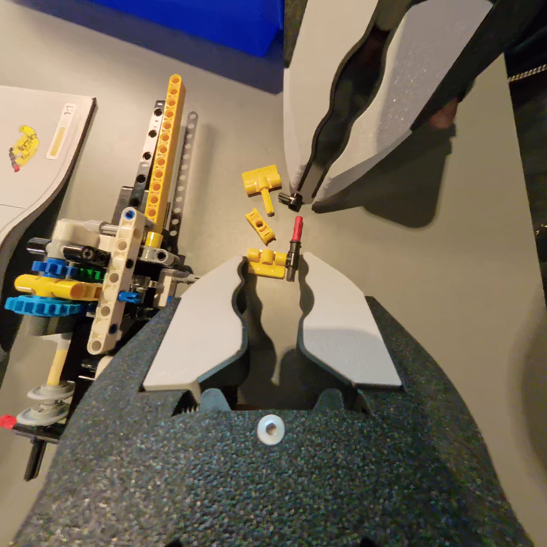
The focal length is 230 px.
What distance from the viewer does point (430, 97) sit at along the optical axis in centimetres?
9.7

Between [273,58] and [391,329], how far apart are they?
207 mm

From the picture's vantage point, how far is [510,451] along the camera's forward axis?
0.123 m

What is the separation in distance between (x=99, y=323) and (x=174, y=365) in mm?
67

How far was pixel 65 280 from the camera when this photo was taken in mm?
97

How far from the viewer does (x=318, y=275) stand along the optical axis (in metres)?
0.106

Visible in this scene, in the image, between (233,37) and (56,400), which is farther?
(233,37)

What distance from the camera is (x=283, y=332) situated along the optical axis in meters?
0.140

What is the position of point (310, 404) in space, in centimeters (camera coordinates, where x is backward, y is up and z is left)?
(-13.3, -7.6, -2.1)

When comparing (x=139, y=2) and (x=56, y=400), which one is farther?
(x=139, y=2)

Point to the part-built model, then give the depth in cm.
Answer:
[118,266], 11.2 cm

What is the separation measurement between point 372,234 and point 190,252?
0.119m

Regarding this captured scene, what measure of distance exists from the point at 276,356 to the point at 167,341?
7.8cm

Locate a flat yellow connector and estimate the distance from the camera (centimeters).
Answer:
(266, 263), 14.2 centimeters

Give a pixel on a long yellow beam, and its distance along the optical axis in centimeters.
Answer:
(165,148), 14.0 centimeters

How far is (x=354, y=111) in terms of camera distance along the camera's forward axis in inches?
6.33

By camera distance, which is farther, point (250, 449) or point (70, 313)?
point (70, 313)

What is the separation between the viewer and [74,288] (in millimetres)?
95

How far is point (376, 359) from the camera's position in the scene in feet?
0.226

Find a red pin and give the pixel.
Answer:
(297, 228)

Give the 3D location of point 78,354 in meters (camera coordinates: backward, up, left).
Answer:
(-0.106, -0.037, 0.090)
